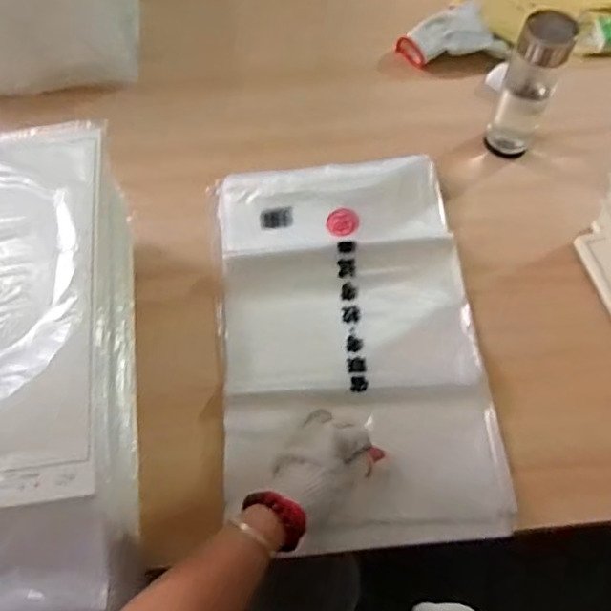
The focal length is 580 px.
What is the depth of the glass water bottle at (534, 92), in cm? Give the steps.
Endpoints: (555, 10), (492, 152)
True size ≈ 20.0 cm
Size in pixels = √((555 - 492)² + (152 - 10)²) = 155 px
Distance from the camera = focal length · true size / size in pixels = 580 · 20.0 / 155 = 74.8 cm
